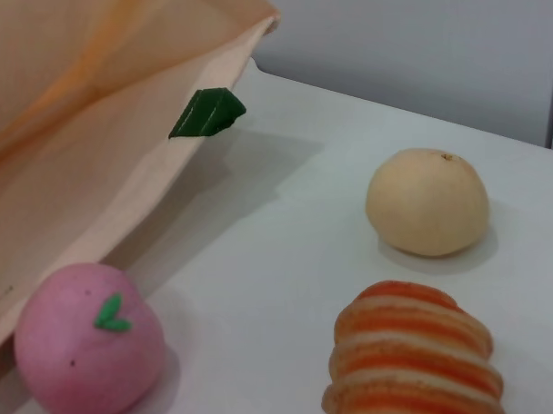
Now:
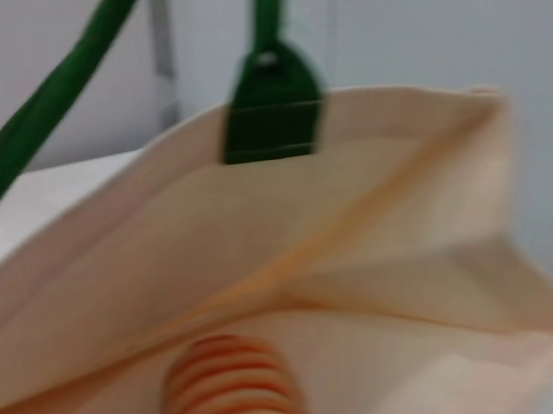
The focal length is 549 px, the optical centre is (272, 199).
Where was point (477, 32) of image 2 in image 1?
out of view
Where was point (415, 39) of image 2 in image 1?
out of view
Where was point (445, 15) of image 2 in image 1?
out of view
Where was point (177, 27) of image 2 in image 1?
out of view
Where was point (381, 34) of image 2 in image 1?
out of view
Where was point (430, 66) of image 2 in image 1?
out of view
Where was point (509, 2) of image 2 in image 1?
out of view
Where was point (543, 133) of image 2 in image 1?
out of view
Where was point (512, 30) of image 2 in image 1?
out of view
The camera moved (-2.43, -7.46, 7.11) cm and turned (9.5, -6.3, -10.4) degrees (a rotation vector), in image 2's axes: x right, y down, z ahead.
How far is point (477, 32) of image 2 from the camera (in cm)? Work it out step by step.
Same point in image 1: out of view, so can't triangulate
Estimated depth ≈ 40.9 cm
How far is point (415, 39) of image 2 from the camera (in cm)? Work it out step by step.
Same point in image 1: out of view, so can't triangulate
Estimated depth ≈ 46.0 cm
